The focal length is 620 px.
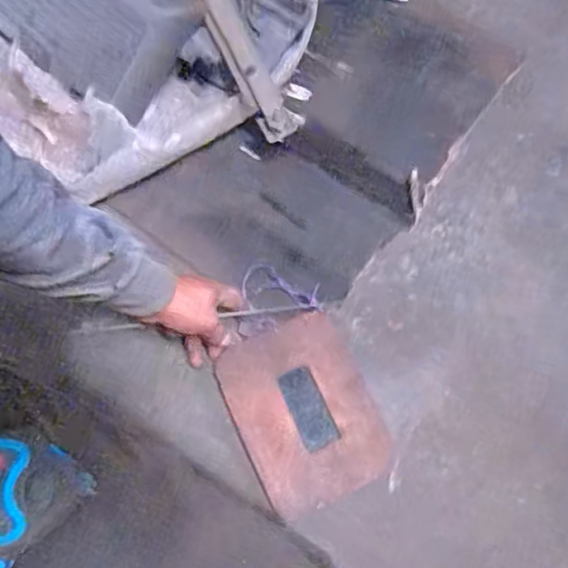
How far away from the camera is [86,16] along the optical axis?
0.85 meters

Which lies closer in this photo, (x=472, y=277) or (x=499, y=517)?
(x=499, y=517)

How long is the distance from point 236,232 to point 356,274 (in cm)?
16.5

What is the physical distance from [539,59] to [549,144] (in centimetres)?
14.6

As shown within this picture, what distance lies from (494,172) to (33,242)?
2.002ft

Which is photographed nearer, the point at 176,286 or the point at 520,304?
the point at 176,286

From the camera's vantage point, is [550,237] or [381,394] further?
[550,237]

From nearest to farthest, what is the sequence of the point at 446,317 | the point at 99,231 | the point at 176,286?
the point at 99,231
the point at 176,286
the point at 446,317

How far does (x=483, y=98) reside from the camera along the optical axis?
0.88 meters

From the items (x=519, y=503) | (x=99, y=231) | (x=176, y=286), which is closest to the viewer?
(x=99, y=231)

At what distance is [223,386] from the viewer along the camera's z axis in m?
0.74

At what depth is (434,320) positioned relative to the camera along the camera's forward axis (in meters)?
0.79

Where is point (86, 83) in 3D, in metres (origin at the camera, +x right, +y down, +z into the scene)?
(-0.268, -0.270, 0.854)

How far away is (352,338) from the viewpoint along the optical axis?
778 mm

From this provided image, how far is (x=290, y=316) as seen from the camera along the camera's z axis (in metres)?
0.76

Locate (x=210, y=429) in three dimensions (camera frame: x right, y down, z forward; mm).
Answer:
(-89, 179, 749)

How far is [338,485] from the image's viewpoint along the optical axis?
703 millimetres

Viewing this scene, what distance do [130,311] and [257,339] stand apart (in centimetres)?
18.2

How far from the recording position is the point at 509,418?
0.73 meters

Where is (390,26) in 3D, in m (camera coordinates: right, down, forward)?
(0.156, -0.379, 0.932)

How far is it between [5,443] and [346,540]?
0.42 metres

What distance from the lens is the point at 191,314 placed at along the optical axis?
25.17 inches

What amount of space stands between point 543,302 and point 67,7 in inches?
29.62
